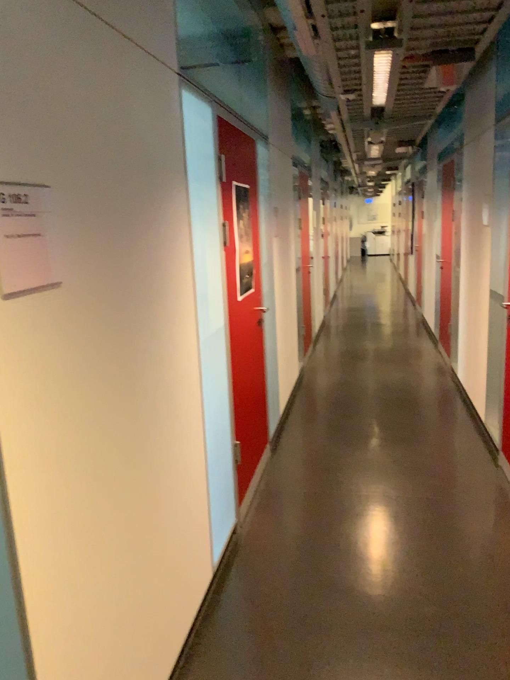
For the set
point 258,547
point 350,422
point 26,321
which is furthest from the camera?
point 350,422

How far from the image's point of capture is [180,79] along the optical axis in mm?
2154

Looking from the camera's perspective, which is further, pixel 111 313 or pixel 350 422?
pixel 350 422

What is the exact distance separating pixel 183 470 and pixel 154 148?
1.13 meters

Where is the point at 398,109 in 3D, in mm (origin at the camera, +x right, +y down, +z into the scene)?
(950, -1469, 3684)

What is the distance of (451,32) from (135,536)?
222cm

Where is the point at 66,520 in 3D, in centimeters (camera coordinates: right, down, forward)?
(-44, 44, 132)

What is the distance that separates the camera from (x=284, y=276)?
15.3 feet

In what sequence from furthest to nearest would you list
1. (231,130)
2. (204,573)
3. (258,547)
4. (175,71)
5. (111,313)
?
(231,130) > (258,547) > (204,573) > (175,71) > (111,313)

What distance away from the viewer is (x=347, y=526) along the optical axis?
9.71ft

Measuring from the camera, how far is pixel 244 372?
3.31 meters

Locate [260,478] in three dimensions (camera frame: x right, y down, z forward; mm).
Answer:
(41, 917, 3531)

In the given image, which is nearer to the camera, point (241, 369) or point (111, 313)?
point (111, 313)

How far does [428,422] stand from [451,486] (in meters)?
1.00

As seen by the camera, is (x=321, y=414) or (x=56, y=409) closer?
(x=56, y=409)

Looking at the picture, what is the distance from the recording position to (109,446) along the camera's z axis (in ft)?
4.99

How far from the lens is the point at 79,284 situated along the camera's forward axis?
1362mm

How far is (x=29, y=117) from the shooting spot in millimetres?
1158

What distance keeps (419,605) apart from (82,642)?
1504 mm

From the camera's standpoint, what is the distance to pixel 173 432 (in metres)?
2.02

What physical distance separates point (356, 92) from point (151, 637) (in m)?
2.85

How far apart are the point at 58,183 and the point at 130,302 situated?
1.53ft

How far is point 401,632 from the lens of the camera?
2189 mm
